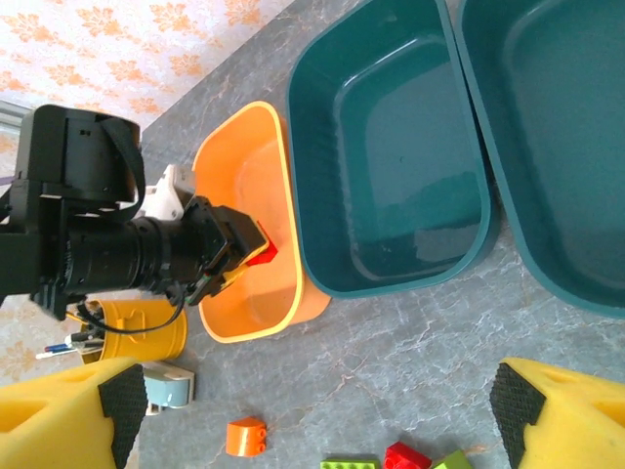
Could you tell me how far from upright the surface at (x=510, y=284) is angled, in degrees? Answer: 90 deg
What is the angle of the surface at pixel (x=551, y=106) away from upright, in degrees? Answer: 88 deg
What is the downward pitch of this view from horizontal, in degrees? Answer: 47 deg
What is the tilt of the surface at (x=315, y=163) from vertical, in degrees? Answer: 6 deg
